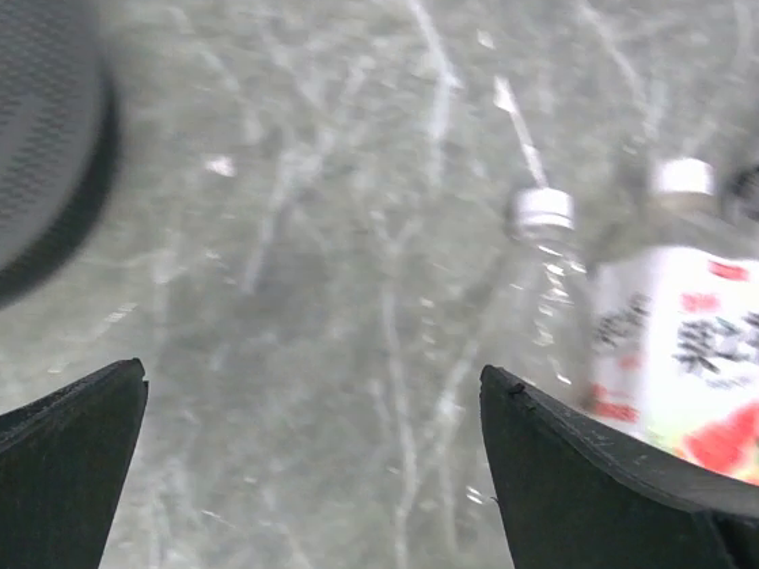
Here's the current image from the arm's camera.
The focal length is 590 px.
<question>If the gripper moved sideways into the white cap at (685, 175), which side of the gripper, right or left, would lead into the contact, as the camera sees it?
(A) right
(B) left</question>
<answer>(A)</answer>
<question>Would the NumPy slice img[:, :img.shape[1] // 2] include the white cap at (685, 175)?
(A) yes
(B) no</question>
<answer>(B)</answer>
